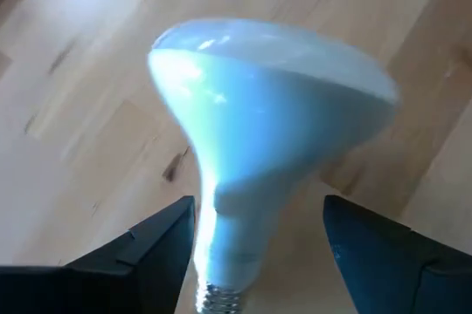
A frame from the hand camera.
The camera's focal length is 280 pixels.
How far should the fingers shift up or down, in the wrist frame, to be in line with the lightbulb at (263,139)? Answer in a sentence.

Measured in the wrist cam image, the lightbulb at (263,139)'s vertical distance from the end effector's aim line is 3 centimetres up.

